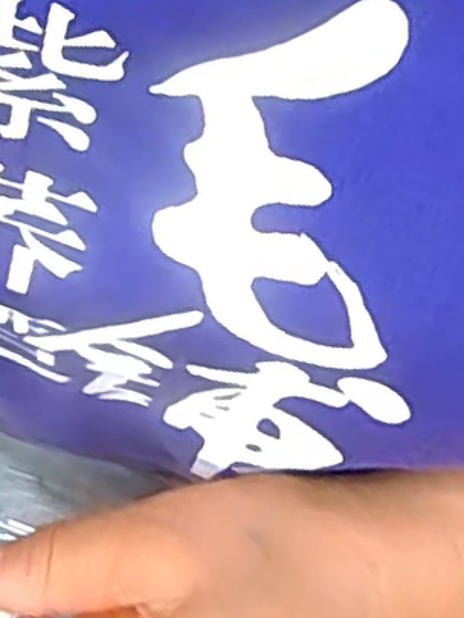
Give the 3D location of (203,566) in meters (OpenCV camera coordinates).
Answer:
(-0.007, 0.061, 0.225)

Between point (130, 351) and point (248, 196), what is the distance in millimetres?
50

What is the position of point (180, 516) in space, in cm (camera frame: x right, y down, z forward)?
(-1.3, 5.2, 23.7)

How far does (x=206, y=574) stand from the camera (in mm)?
224

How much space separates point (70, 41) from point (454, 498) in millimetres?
150

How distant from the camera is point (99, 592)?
0.232m

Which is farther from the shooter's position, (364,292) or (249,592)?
(249,592)

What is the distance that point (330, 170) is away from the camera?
16.4cm

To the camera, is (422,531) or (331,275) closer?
(331,275)

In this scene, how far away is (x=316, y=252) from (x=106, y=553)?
4.12 inches

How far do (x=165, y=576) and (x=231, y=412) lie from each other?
0.139ft

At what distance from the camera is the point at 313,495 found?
0.795 ft

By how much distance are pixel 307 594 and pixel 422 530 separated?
0.034 metres

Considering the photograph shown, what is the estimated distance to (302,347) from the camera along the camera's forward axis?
18.3cm

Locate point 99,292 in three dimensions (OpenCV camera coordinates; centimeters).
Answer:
(-2.6, -0.3, 18.8)

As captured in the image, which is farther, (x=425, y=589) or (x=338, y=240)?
(x=425, y=589)

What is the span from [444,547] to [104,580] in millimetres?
83

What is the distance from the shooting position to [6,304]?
20.0 cm

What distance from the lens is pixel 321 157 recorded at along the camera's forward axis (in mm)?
163

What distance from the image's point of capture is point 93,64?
15.2cm

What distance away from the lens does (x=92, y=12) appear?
145 mm
